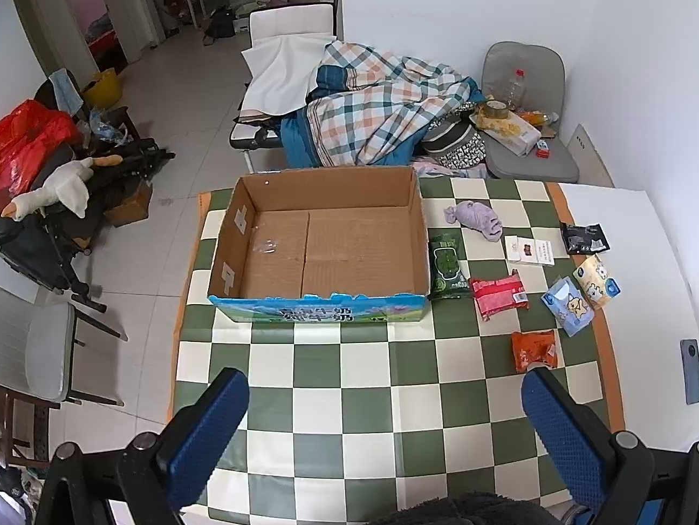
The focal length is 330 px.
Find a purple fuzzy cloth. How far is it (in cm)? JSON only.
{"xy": [473, 215], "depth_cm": 60.1}
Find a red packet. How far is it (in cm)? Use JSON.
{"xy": [494, 296], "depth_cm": 54.2}
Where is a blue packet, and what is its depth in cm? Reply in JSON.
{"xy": [571, 310], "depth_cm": 52.6}
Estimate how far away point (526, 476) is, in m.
0.421
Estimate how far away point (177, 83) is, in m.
2.180
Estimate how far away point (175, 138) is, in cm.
180.6
